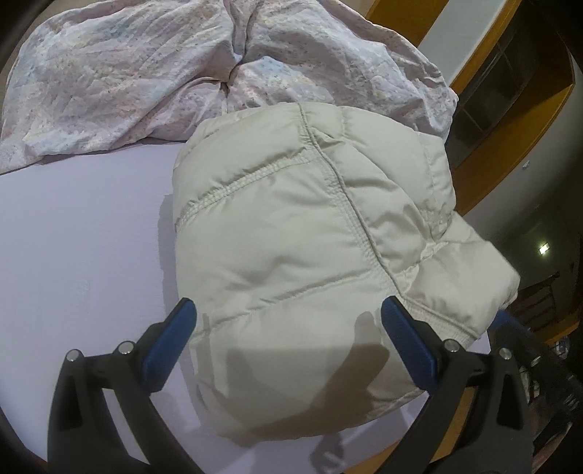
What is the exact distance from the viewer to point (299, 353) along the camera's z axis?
10.0 centimetres

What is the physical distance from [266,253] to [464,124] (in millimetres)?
1558

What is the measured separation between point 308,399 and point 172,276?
16.5 centimetres

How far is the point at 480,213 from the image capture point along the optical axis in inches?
47.37

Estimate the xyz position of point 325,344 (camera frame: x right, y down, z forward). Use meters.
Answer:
(0.017, 0.052, 0.101)

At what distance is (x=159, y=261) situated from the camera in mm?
201

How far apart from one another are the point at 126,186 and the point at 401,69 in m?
0.55

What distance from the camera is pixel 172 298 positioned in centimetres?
17.6

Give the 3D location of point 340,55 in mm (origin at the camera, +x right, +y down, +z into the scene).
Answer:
(87, -316, 287)

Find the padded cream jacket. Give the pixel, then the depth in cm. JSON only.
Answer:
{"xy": [310, 255], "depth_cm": 11.5}

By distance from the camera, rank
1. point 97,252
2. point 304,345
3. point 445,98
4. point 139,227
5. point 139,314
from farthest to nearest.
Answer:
1. point 445,98
2. point 139,227
3. point 97,252
4. point 139,314
5. point 304,345

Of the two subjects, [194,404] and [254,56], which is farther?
[254,56]

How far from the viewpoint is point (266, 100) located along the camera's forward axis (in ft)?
1.06

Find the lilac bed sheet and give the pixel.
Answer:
(84, 248)

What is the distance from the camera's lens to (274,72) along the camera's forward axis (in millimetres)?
305

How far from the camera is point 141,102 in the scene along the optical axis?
0.25 m

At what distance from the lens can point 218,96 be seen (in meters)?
0.32

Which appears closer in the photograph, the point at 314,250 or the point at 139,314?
the point at 314,250

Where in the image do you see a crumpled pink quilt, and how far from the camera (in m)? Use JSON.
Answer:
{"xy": [182, 73], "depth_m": 0.253}

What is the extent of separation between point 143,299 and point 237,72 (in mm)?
377
